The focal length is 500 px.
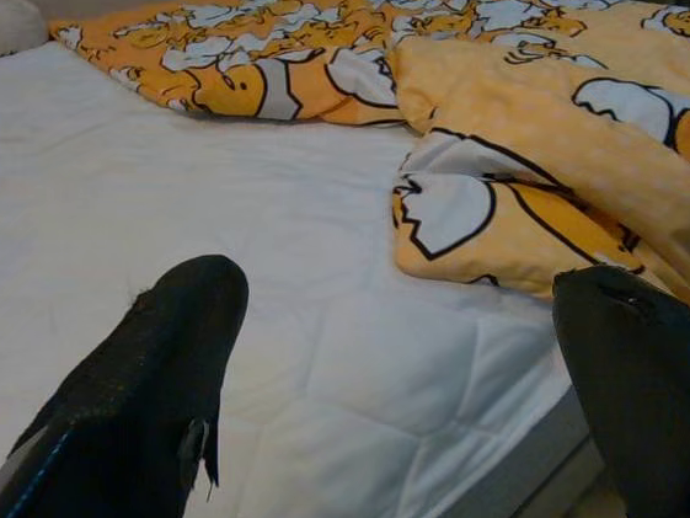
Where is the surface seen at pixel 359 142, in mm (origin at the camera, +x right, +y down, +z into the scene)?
(18, -141, 607)

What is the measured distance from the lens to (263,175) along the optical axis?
567mm

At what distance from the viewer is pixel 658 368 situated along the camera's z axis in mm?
68

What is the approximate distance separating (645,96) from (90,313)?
1.970 ft

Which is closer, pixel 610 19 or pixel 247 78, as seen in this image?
pixel 247 78

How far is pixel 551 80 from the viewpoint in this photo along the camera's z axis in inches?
22.57

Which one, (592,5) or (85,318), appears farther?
(592,5)

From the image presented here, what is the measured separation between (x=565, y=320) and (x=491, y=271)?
32.5 centimetres

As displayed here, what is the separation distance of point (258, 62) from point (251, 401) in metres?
0.48

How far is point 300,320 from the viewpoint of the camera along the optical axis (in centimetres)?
39.5

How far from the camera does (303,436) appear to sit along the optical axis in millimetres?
338

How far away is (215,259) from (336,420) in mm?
270

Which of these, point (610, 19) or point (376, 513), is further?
point (610, 19)

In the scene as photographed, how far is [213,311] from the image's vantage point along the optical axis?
0.09 metres

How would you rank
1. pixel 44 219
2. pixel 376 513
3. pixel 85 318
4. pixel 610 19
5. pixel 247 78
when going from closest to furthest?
1. pixel 376 513
2. pixel 85 318
3. pixel 44 219
4. pixel 247 78
5. pixel 610 19

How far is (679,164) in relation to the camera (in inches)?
17.52

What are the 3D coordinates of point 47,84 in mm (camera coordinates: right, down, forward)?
(-511, -301, 865)

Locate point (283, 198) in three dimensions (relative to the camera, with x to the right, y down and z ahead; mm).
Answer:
(-64, -63, 527)

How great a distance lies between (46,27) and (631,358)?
4.393 ft

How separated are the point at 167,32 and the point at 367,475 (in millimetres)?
1003

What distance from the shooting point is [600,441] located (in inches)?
3.30

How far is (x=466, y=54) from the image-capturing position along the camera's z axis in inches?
24.75

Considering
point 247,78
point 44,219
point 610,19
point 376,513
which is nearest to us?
point 376,513
